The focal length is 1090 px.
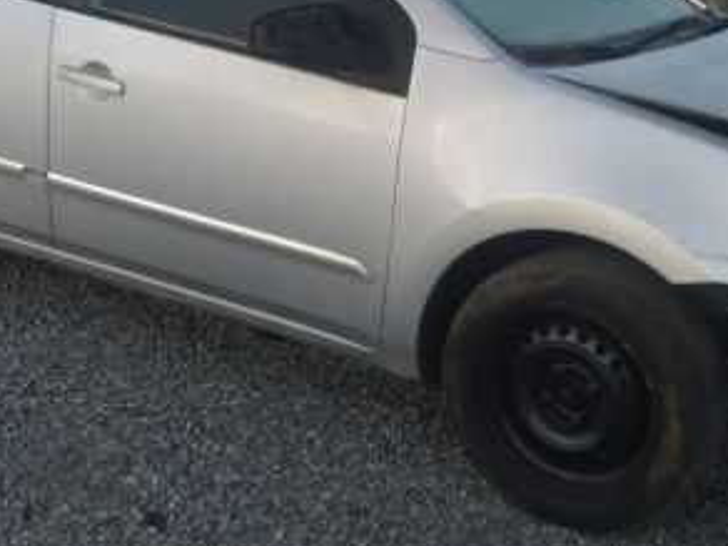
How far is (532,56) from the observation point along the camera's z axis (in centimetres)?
271

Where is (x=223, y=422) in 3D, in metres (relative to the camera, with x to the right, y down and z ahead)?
(-0.40, 0.42, 3.17)

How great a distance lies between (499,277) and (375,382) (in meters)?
0.92

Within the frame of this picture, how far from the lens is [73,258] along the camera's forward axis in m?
3.38

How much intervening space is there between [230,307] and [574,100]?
1.16 meters

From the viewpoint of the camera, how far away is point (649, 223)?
2381 millimetres

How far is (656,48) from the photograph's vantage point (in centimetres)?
302

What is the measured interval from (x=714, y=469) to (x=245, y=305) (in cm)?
136

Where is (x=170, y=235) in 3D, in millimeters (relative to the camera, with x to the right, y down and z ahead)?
(-548, -109, 3096)

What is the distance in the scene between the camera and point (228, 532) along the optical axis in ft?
8.84

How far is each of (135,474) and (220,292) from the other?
54 cm

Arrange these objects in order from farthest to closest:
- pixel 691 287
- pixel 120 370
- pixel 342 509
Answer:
pixel 120 370, pixel 342 509, pixel 691 287

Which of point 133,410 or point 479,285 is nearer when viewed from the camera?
point 479,285

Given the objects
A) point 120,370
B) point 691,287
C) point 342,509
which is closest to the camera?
point 691,287

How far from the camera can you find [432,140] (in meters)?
2.62

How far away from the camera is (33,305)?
387 cm

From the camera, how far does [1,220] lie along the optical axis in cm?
349

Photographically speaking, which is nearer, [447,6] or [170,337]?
[447,6]

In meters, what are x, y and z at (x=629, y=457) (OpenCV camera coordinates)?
(0.62, 0.43, 2.58)

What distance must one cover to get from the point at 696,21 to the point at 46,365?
2.35 meters

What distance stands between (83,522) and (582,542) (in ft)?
3.98

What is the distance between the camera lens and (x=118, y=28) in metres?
3.06

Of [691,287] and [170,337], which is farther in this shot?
[170,337]
